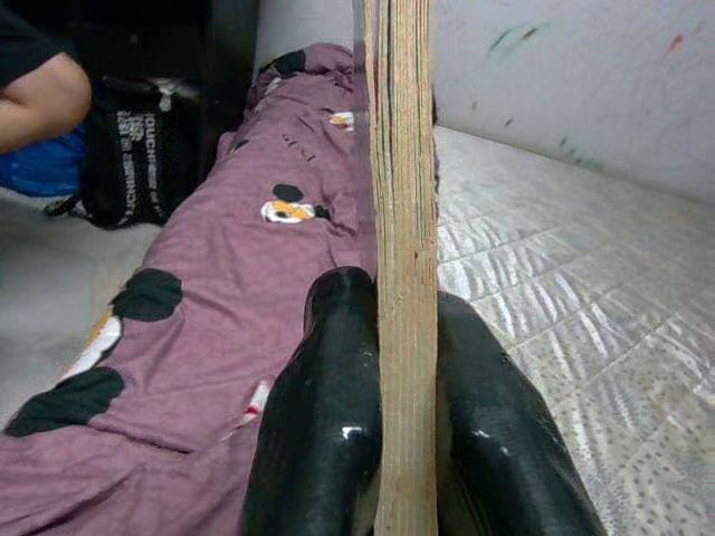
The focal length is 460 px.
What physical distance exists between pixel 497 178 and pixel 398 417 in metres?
1.202

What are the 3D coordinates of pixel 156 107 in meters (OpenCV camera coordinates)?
(-0.507, -0.400, 1.125)

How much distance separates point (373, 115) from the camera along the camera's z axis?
74mm

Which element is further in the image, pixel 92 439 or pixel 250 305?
pixel 250 305

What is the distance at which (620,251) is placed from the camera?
101.7cm

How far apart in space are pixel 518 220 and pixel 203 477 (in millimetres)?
862

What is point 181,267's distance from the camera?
0.603m

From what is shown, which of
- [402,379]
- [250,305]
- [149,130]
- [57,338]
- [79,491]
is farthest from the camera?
[149,130]

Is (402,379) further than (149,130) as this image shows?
No

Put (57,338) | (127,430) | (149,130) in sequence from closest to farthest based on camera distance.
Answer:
(127,430)
(57,338)
(149,130)

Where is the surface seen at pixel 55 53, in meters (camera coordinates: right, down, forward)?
(-0.523, -0.369, 0.774)

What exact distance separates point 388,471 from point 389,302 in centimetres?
2.4

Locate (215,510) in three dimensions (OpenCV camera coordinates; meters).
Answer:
(-0.101, 0.169, 0.314)

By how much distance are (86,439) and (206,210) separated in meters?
0.408

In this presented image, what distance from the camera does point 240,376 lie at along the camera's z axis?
0.478 metres

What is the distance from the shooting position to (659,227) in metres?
1.214

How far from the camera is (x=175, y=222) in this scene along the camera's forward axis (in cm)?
70.2

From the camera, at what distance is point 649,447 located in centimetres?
57.0

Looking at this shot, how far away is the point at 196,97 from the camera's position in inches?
43.98

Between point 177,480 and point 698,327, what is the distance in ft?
3.002

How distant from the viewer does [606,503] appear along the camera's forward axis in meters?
0.491

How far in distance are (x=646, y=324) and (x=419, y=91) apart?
0.889 meters

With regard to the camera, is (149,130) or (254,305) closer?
(254,305)
